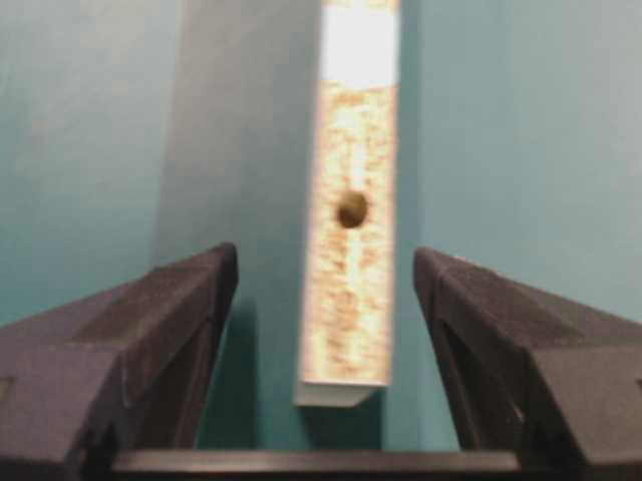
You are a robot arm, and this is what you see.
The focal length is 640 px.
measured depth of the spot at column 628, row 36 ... 22.1 cm
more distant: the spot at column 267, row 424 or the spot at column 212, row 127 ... the spot at column 212, row 127
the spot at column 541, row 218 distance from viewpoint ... 20.0 cm
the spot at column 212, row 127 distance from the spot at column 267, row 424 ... 8.9 cm
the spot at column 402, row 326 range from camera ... 18.1 cm
